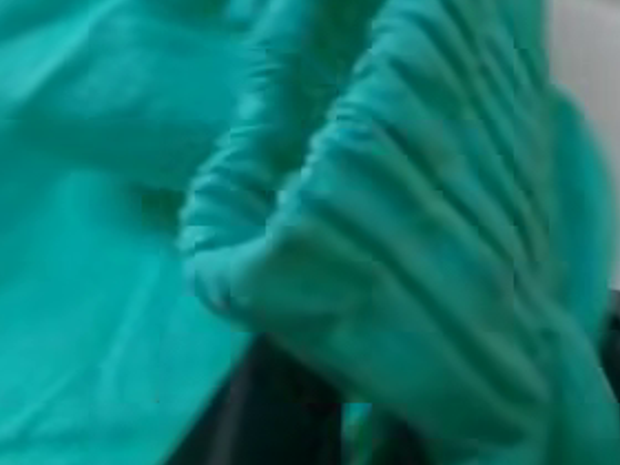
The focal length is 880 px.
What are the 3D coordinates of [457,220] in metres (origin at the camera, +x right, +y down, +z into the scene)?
(0.011, -0.001, 0.064)

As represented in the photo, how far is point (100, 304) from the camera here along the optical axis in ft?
0.357

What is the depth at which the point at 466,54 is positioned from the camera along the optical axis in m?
0.064

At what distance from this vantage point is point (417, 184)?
6.1 centimetres

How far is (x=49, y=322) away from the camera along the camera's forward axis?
0.110m

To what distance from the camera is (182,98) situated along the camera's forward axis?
0.099 meters

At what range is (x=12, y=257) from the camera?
0.117 m

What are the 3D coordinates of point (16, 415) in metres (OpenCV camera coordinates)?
(-0.034, 0.021, 0.103)

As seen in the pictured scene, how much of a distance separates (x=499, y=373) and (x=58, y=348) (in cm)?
6.1

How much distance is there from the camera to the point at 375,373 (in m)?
0.065

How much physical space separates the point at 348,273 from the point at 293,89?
18 mm

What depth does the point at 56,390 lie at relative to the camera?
10.4 centimetres

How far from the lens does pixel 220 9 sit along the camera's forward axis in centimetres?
10.7

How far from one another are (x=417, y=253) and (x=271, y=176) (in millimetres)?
15

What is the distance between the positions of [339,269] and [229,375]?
16 millimetres

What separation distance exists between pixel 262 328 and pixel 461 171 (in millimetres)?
19

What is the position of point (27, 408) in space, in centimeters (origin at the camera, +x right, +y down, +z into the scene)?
(-3.2, 2.0, 10.3)
